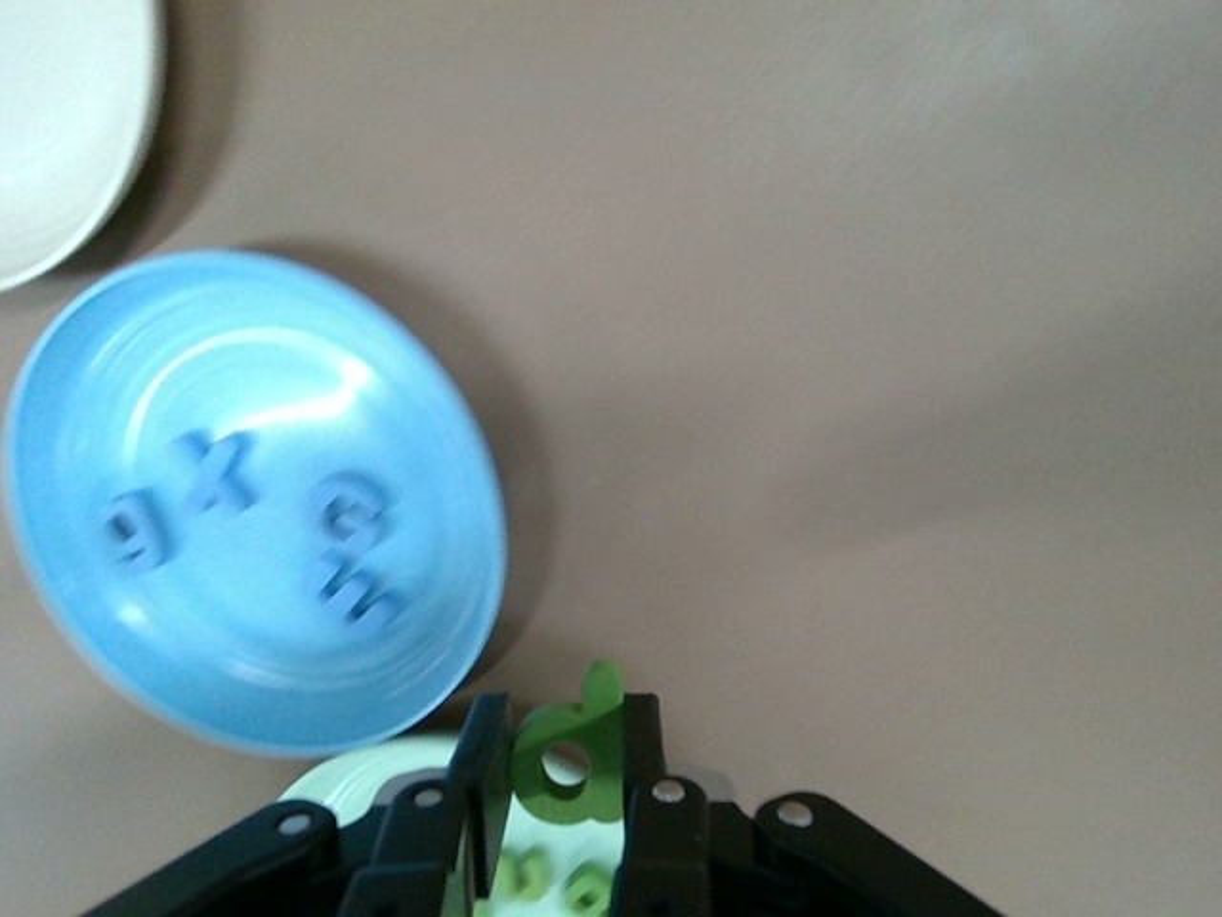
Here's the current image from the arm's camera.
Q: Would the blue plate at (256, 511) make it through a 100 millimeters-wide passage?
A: no
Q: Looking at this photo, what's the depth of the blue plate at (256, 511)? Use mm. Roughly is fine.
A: 296
